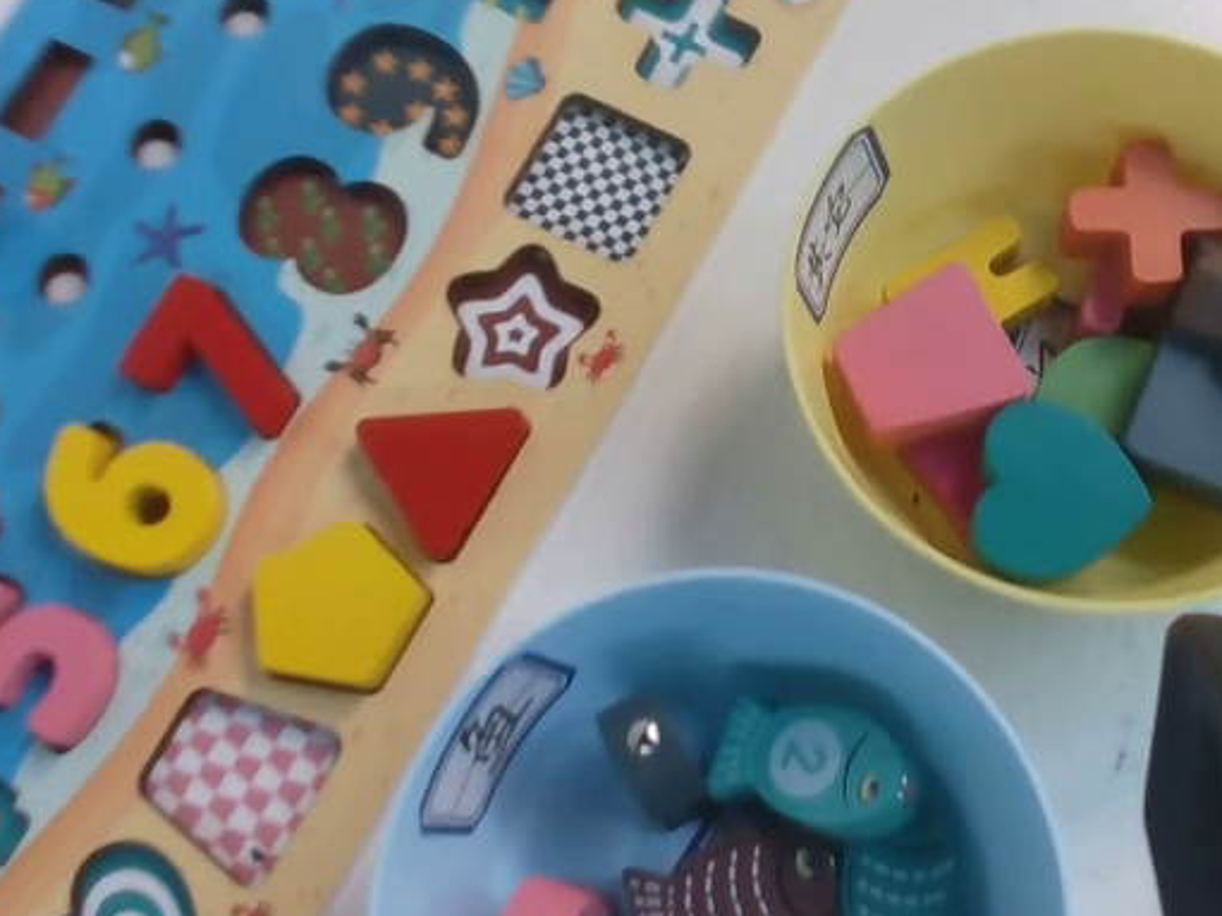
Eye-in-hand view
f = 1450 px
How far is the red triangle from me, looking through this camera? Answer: 31.0cm.
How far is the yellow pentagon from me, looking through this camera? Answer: 29.9cm.
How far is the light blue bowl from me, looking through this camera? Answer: 25.8cm.
